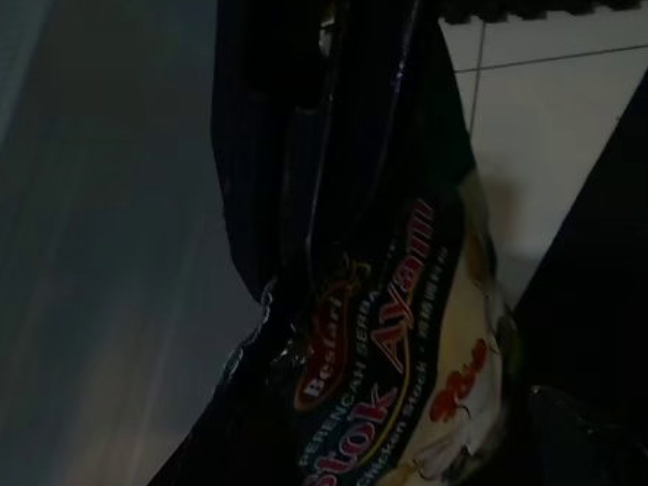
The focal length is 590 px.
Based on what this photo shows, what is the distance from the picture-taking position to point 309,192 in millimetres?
99

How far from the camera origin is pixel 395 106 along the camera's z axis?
91mm

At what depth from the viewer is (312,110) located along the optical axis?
0.319ft

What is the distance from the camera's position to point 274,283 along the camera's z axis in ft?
0.336

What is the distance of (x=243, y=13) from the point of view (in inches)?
3.74

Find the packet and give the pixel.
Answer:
(383, 368)

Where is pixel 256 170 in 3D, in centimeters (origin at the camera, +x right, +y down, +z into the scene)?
(-1.1, -1.2, 10.1)

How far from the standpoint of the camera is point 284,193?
0.339ft

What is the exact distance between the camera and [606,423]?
8.9cm

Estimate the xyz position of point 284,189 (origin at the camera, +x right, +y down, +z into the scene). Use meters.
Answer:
(-0.007, -0.009, 0.103)

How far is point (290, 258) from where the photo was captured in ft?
0.339
